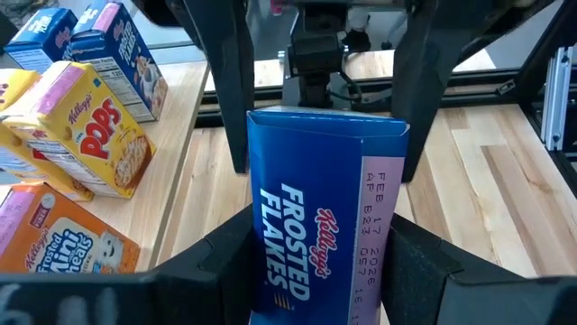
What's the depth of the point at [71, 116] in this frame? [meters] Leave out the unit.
0.248
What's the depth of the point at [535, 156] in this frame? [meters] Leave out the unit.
0.456
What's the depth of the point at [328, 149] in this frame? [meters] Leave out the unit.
0.074
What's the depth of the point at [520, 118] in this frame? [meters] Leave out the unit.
0.500
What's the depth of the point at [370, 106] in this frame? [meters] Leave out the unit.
0.536
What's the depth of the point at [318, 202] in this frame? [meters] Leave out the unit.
0.076
